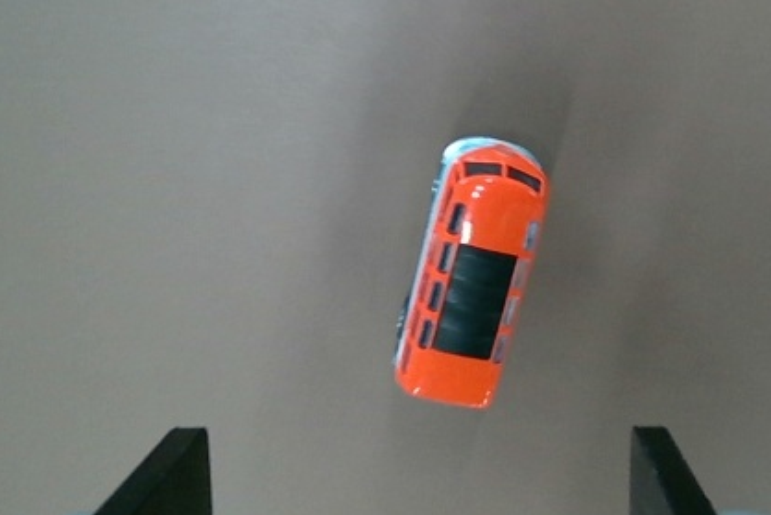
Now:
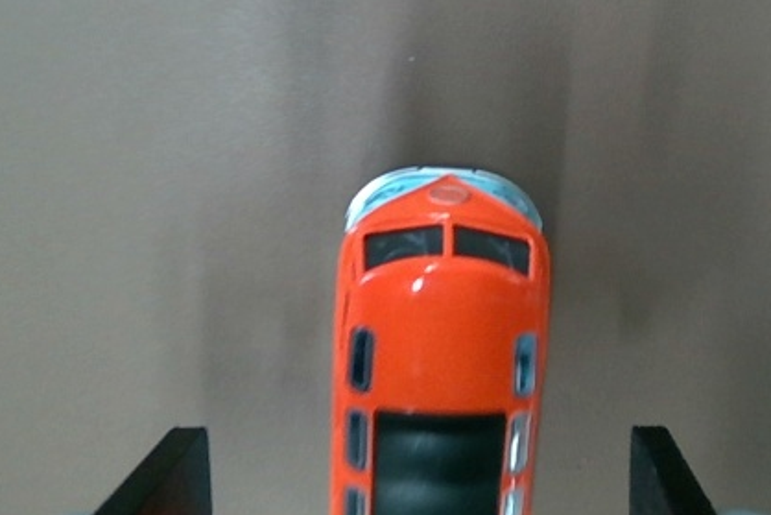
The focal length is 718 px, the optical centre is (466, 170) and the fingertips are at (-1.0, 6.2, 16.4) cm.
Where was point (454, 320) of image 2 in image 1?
[503, 206]
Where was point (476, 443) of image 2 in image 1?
[501, 267]
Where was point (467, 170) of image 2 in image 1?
[510, 143]
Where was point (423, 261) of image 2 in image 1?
[492, 177]
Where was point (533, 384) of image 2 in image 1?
[530, 250]
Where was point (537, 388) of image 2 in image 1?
[534, 252]
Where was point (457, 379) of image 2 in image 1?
[498, 235]
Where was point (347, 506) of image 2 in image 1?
[432, 291]
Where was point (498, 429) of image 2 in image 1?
[513, 262]
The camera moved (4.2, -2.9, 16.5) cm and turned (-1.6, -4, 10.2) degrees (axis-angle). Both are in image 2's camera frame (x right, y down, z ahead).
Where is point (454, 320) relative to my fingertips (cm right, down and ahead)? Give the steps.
Match in image 1: (503, 206)
Lens distortion: small
With the camera's turn undone = (503, 206) rotated by (1.6, 4, -10.2) degrees = (557, 175)
Parallax in y = 175 - 320 = -145 px
Pixels from centre = 175 - 170 = 5 px
Depth = (focal length × move down - pixels from centre × move ahead) / parallax = (718 × (-2.9) - 5 × 16.5) / (-145) = (-2082.2 - 82.5) / (-145) = -2164.7 / (-145) = 14.9 cm
Right of the camera = (x - centre x) × depth / focal length = (454 - 466) × 14.9 / 718 = -0.2 cm
Down from the camera = (y - centre y) × depth / focal length = (320 - 170) × 14.9 / 718 = 3.1 cm
Offset = (right, down, depth) - fingertips = (-0.2, 3.1, 14.9) - (-1.0, 6.2, 16.4) = (0.8, -3.1, -1.5) cm
Between the fingers? no
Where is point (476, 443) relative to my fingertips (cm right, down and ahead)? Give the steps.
Match in image 1: (501, 267)
Lens distortion: small
With the camera's turn undone = (501, 267) rotated by (1.6, 4, -10.2) degrees = (566, 235)
Parallax in y = 235 - 443 = -208 px
Pixels from centre = 235 - 170 = 65 px
Depth = (focal length × move down - pixels from centre × move ahead) / parallax = (718 × (-2.9) - 65 × 16.5) / (-208) = (-2082.2 - 1072.5) / (-208) = -3154.7 / (-208) = 15.2 cm
Right of the camera = (x - centre x) × depth / focal length = (476 - 466) × 15.2 / 718 = 0.2 cm
Down from the camera = (y - centre y) × depth / focal length = (443 - 170) × 15.2 / 718 = 5.8 cm
Offset = (right, down, depth) - fingertips = (0.2, 5.8, 15.2) - (-1.0, 6.2, 16.4) = (1.2, -0.4, -1.2) cm
Between the fingers? yes
